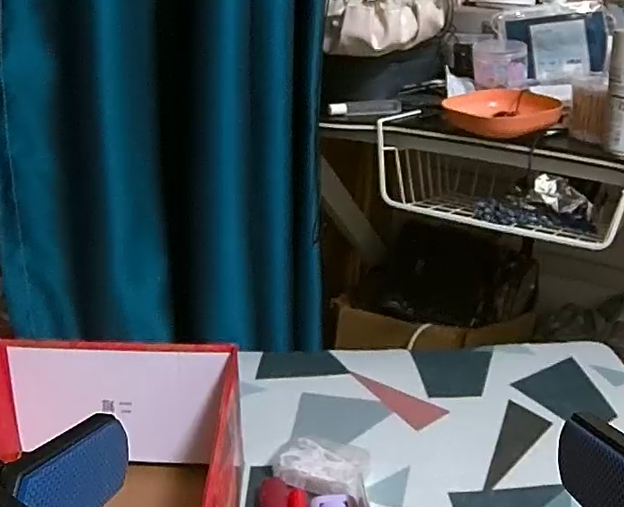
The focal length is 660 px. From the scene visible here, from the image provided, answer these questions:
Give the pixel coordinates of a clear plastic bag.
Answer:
(320, 459)

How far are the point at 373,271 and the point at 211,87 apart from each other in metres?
0.668

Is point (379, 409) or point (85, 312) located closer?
point (379, 409)

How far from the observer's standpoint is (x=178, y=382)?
23.12 inches

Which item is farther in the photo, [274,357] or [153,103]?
[274,357]

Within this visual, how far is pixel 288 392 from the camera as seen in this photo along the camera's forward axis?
0.757 meters

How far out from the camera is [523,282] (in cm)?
127.5

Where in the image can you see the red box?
(129, 415)

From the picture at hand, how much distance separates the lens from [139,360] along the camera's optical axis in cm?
58.3

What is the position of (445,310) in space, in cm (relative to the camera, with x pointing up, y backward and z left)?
(-10.3, -120.1, -24.3)

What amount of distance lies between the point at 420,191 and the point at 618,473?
88.6 cm

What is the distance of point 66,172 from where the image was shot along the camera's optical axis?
75.9 centimetres

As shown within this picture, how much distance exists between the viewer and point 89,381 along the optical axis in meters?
0.587

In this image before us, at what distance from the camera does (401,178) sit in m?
0.943

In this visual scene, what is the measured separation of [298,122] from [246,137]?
0.461 ft

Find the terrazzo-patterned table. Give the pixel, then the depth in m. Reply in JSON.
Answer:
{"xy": [463, 414], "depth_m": 0.705}

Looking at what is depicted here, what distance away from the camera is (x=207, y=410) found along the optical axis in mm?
593

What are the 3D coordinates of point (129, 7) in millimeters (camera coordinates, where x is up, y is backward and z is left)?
(270, -684, 202)

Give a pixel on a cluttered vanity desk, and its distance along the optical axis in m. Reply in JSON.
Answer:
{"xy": [561, 137], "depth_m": 0.842}

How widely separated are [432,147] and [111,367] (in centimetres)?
55.1

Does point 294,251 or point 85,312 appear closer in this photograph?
point 85,312
